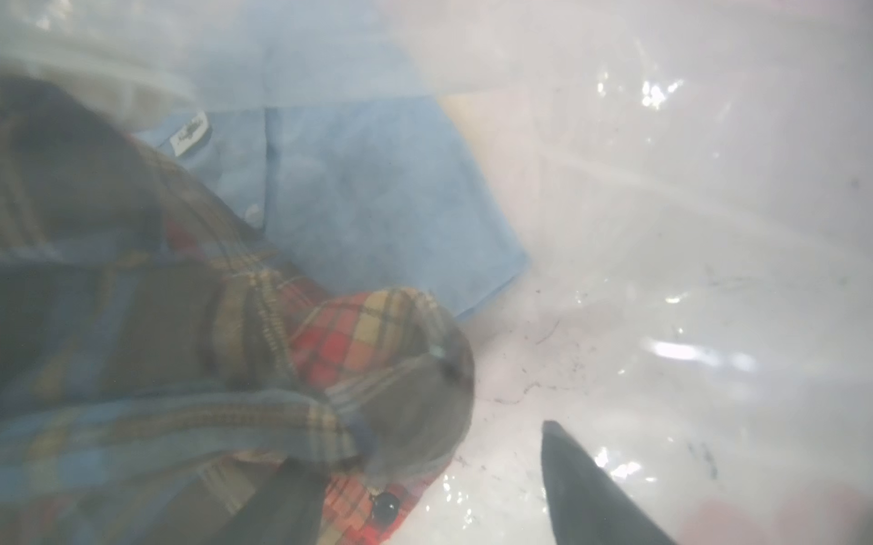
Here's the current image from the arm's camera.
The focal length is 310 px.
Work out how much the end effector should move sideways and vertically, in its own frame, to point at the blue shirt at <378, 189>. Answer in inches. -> Left: 1.2 inches, up: 1.9 inches
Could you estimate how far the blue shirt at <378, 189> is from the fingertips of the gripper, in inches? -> About 4.8 inches
